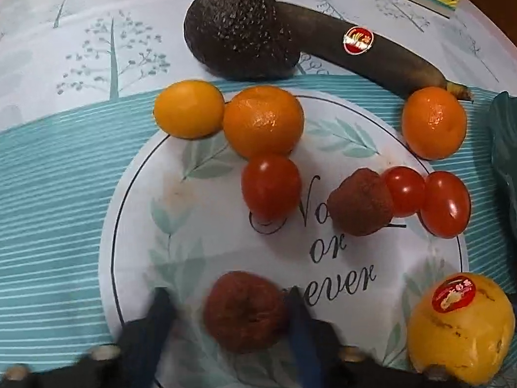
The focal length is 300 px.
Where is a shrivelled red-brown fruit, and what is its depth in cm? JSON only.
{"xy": [245, 313], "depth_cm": 10.4}
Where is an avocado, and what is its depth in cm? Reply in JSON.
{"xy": [237, 34], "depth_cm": 14.0}
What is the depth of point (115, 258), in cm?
13.4
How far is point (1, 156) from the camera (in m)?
0.15
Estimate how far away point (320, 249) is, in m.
0.14
